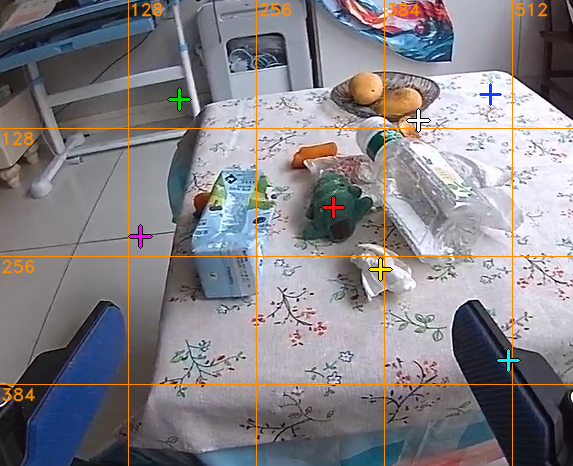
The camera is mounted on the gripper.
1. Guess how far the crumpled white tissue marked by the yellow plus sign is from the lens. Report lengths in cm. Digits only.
31.0
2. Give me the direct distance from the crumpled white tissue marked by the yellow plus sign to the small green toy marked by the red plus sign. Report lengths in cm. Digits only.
7.9
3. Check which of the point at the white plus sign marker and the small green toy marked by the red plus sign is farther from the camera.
point at the white plus sign marker
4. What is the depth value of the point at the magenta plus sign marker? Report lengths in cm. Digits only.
113.8
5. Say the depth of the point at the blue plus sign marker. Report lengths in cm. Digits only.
57.0
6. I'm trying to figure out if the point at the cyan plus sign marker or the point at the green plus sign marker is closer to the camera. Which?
point at the cyan plus sign marker
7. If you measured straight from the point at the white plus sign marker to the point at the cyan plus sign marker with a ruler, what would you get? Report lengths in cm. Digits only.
49.8
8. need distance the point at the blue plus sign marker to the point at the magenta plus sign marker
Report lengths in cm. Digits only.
91.6
